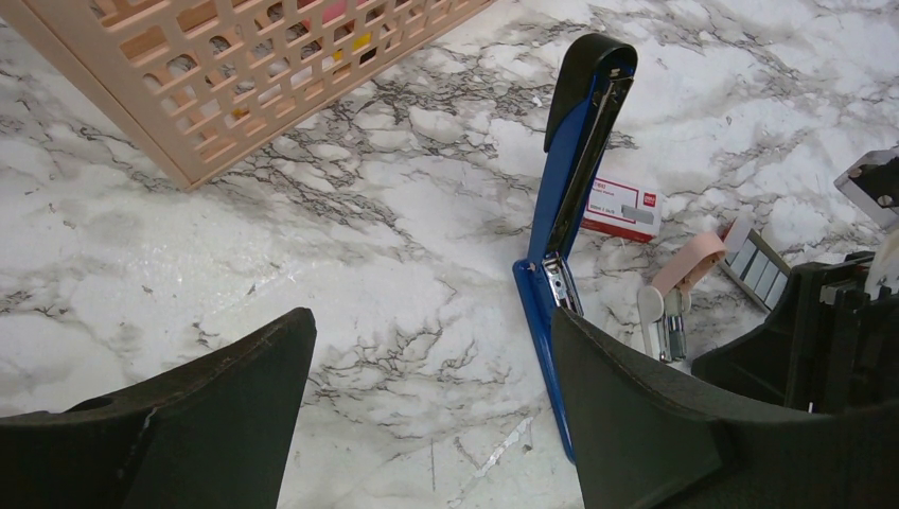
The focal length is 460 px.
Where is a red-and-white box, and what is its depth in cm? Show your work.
Pixel: (622, 214)
Opposite edges: (618, 235), (631, 184)
Apparent size = √((631 − 618)² + (235 − 184)²) = 53 px
Actual size ≈ 4.0 cm
Distance = focal length × actual size / apparent size = 460 × 4.0 / 53 = 34.7 cm
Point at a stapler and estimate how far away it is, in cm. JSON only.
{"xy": [597, 69], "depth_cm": 20.0}
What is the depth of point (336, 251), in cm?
29.2
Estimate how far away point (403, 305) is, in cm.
29.9
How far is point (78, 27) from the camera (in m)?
0.137
